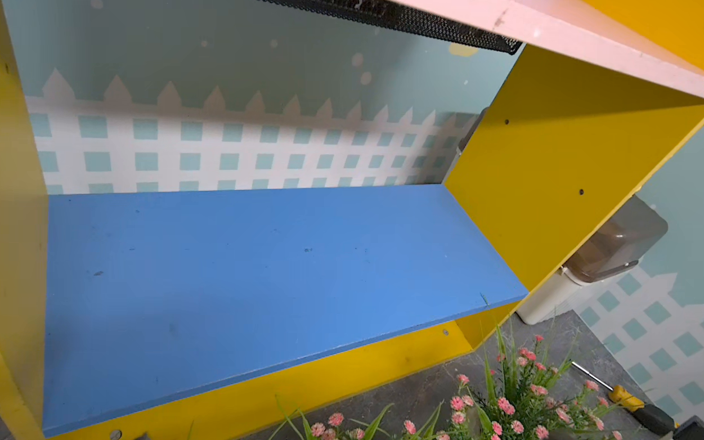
Q: What depth does the camera see the point at [143, 404] at?
A: I'd estimate 9.6 inches.
Q: I want to know how far the point at [584, 76] is from the camera.
A: The point at [584, 76] sits about 16.2 inches away.
Q: How far is the point at [111, 59] from me, looking through this camera?
A: 17.9 inches from the camera.
Q: Can you tell me which is farther away, the point at [372, 88] or the point at [645, 149]?
A: I think the point at [372, 88].
Q: What's the z-distance of the point at [169, 416] from the camera?
A: Roughly 14.0 inches.
Q: Find the depth of the point at [81, 367].
A: Roughly 9.7 inches from the viewpoint.
Q: What's the distance between the point at [372, 88] and the point at [645, 149]?
A: I get 16.2 inches.
Q: dist the point at [584, 76] to the point at [81, 367]?
A: About 20.2 inches apart.
